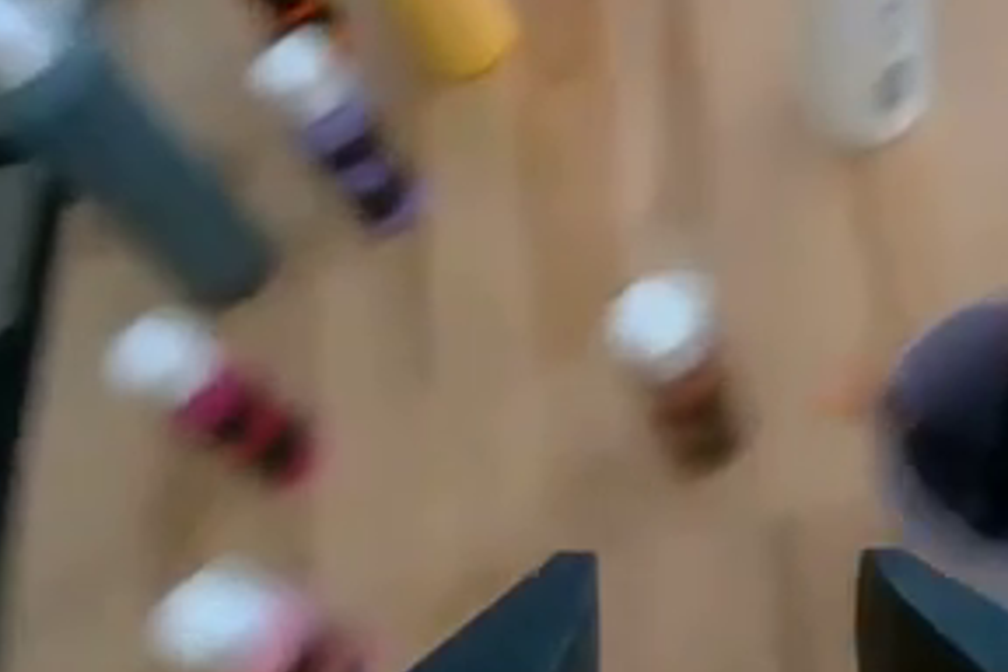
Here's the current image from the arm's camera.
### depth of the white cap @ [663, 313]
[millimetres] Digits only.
348

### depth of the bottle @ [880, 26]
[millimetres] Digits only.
410

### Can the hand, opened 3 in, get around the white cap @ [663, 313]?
yes

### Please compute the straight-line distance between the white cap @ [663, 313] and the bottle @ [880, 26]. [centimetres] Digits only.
14.9

